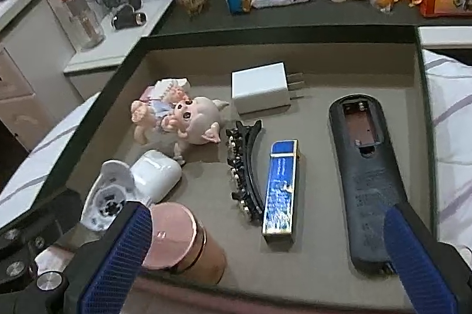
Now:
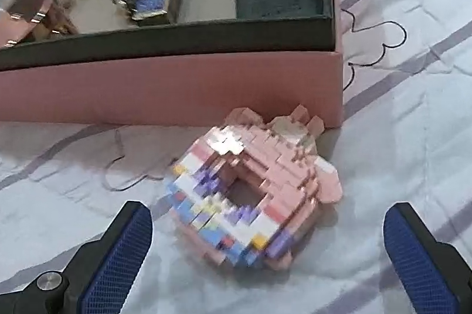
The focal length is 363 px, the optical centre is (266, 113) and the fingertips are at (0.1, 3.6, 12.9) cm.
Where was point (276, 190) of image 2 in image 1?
out of view
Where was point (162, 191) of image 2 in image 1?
out of view
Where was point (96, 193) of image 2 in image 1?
out of view
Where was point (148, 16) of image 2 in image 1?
[274, 232]
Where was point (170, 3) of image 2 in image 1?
[292, 223]
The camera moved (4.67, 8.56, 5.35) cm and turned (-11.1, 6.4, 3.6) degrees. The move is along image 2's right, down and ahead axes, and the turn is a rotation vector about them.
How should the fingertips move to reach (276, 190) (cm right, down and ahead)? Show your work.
Match in image 1: out of view, so can't triangulate
Depth ≈ 11.7 cm
Right of the camera = (x − centre x) × depth / focal length = (276 − 266) × 11.7 / 363 = 0.3 cm
Down from the camera = (y − centre y) × depth / focal length = (190 − 113) × 11.7 / 363 = 2.5 cm
Offset = (right, down, depth) − fingertips = (0.3, 2.5, 11.7) − (0.1, 3.6, 12.9) = (0.2, -1.1, -1.2) cm
Would closing now pinch that exact spot? maybe
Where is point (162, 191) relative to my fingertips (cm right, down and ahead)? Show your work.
Match in image 1: out of view, so can't triangulate
Depth ≈ 14.6 cm
Right of the camera ≈ -4.4 cm
Down from the camera ≈ 3.3 cm
Offset = (right, down, depth) − fingertips = (-4.4, 3.3, 14.6) − (0.1, 3.6, 12.9) = (-4.5, -0.3, 1.7) cm
Would closing now pinch that exact spot? no
